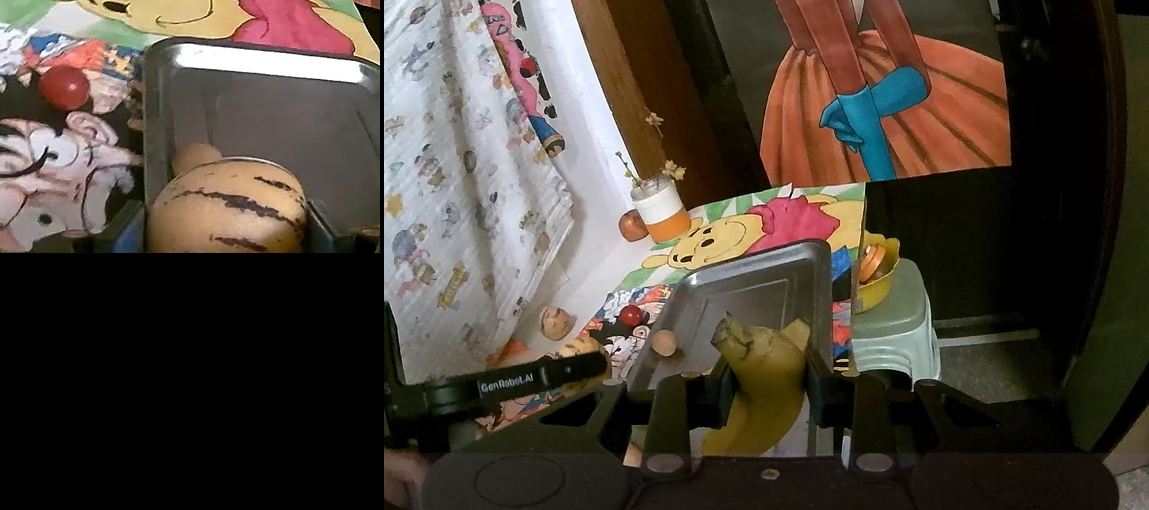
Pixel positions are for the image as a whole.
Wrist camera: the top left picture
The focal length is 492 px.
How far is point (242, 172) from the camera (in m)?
0.137
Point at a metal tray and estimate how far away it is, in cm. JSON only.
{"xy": [286, 91], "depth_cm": 37.1}
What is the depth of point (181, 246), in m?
0.126
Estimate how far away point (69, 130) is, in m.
0.288
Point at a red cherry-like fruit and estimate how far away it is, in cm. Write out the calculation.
Location: (64, 88)
Edges: (47, 70), (83, 106)
Apparent span = √((83 − 47)² + (106 − 70)²) = 51 px
Real span ≈ 3.2 cm
Depth = focal length × real span / apparent span = 492 × 3.2 / 51 = 30.9 cm
